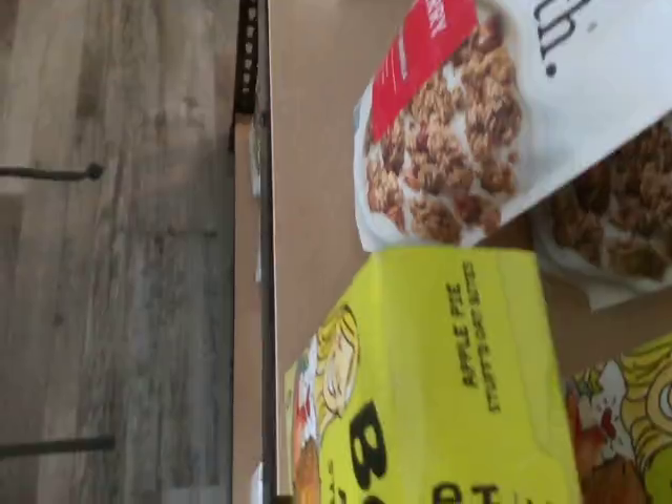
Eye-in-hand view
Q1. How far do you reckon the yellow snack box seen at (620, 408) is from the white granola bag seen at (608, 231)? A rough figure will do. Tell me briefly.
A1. Somewhere around 93 millimetres.

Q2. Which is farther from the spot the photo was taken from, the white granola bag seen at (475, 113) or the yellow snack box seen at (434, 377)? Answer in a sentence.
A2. The white granola bag is the farther one.

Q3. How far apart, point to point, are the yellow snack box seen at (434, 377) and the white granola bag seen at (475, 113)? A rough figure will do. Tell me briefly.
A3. roughly 127 millimetres

